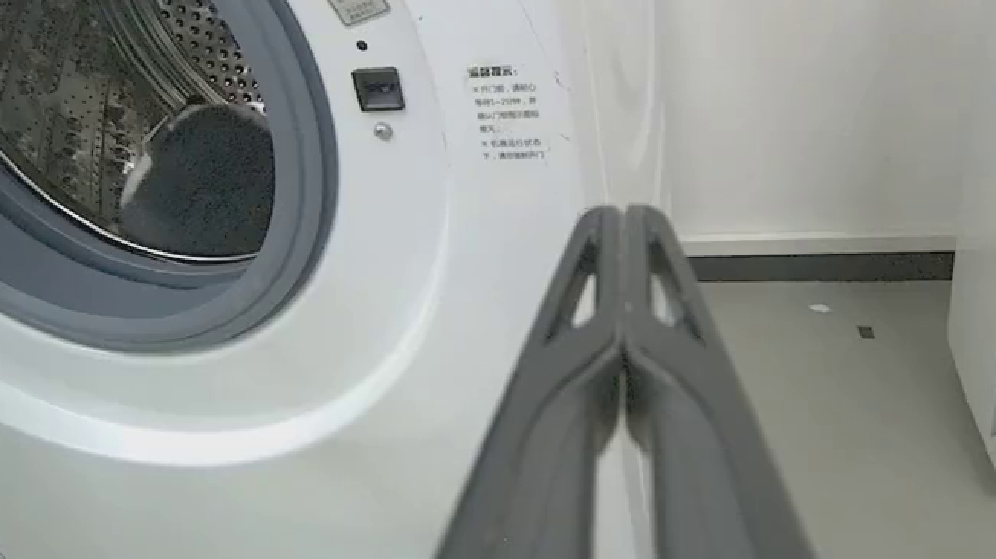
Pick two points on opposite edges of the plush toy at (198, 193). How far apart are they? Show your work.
Actual size ≈ 12.1 cm
Edges: (192, 255), (207, 105)
Size in the image = √((207 − 192)² + (255 − 105)²) = 151 px
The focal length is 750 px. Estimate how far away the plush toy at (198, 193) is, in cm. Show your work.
Depth = focal length × actual size ÷ size in the image = 750 × 12.1 ÷ 151 = 60.1 cm
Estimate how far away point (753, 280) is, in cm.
100.2
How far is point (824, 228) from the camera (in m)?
0.950
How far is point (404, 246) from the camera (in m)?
0.414
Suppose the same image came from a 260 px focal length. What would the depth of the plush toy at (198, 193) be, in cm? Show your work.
Depth = focal length × actual size ÷ size in the image = 260 × 12.1 ÷ 151 = 20.8 cm
